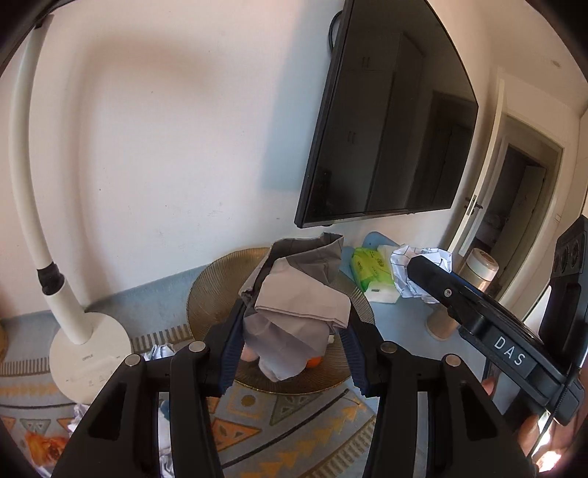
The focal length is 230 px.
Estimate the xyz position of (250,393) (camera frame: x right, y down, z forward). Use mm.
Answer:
(-54, 193, 244)

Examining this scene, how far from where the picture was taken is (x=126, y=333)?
24.3 centimetres

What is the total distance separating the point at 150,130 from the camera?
215mm

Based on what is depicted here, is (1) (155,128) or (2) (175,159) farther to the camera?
(2) (175,159)

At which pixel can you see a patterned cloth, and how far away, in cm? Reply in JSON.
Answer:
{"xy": [290, 419], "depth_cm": 22.2}

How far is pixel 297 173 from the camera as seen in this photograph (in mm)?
397

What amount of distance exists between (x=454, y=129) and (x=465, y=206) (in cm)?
114.0

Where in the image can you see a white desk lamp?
(88, 353)

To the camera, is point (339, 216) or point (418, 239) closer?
point (339, 216)

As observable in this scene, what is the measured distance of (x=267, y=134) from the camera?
31.8 centimetres

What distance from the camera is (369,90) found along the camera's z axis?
0.827 ft

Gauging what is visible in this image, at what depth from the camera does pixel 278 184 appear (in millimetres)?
385

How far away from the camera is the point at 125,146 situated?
0.203 m

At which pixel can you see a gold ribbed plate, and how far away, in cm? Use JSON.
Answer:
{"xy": [209, 294], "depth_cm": 31.8}

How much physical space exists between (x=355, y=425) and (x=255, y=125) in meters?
0.446

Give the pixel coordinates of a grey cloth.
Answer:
(300, 305)

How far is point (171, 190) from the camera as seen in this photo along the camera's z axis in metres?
0.276

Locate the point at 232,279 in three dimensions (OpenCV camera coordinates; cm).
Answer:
(-9.9, 5.7, 37.0)

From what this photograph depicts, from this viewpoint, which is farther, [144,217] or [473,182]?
[473,182]

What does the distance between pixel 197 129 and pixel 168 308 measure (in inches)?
10.97

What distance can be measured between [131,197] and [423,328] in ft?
1.893
